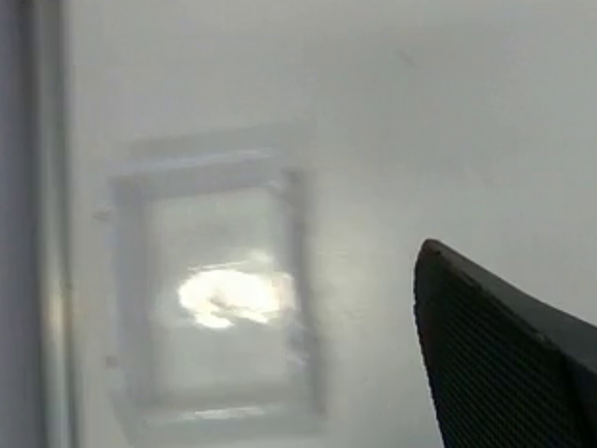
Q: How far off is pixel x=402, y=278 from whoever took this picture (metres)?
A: about 0.518 m
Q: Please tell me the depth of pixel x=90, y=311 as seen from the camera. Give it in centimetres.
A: about 53.2 cm
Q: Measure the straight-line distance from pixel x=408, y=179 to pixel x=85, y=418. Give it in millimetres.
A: about 280 mm
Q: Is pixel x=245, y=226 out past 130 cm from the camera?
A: nope
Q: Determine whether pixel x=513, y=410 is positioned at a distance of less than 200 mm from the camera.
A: yep
